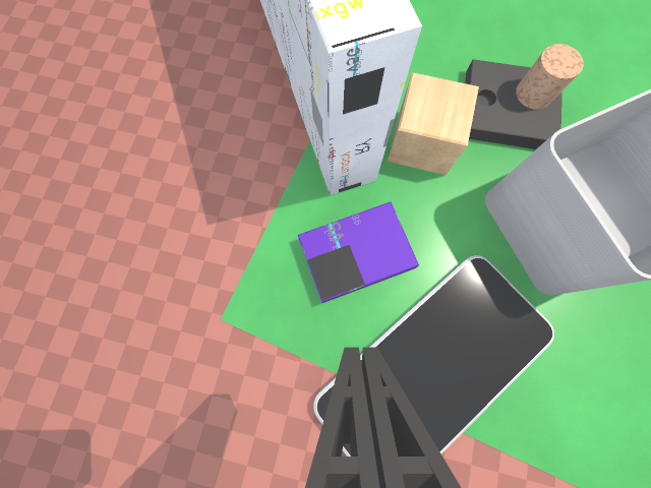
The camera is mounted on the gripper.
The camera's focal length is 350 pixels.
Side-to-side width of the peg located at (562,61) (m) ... 0.025
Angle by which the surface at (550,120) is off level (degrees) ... 0
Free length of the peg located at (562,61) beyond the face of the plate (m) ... 0.030
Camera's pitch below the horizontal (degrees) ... 76
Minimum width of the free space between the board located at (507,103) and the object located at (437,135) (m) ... 0.003
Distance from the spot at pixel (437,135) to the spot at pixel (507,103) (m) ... 0.078
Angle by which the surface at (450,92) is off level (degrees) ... 0
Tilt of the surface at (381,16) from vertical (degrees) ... 90
